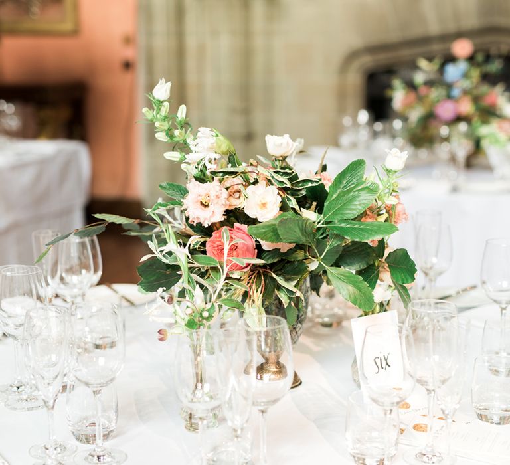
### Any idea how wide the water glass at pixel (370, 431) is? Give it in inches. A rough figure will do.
Approx. 3 in.

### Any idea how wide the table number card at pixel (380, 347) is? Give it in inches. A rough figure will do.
Approx. 2 in.

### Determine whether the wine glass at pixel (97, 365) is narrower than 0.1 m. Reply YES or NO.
YES.

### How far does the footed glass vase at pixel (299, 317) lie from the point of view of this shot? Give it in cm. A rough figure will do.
Approx. 164 cm.

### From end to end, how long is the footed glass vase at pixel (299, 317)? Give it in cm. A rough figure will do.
Approx. 15 cm.

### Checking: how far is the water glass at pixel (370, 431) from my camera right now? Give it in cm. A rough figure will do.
Approx. 145 cm.

